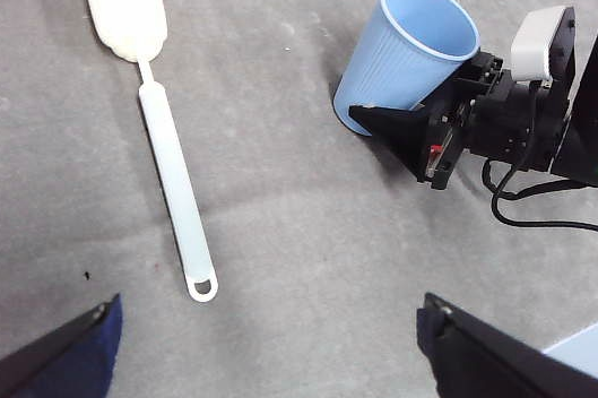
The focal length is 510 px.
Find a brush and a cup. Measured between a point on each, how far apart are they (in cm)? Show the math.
Brush: at (166, 163), depth ≈ 35.5 cm
Cup: at (410, 43), depth ≈ 34.6 cm
Offset in the image plane ≈ 18.4 cm
Depth offset = 35.5 - 34.6 = 0.9 cm
Total distance = √(offset in the image plane² + depth offset²) = √(18.4² + 0.9²) = 18.4 cm
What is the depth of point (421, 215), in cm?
43.3
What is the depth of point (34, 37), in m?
0.392
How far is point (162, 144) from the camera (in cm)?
35.9
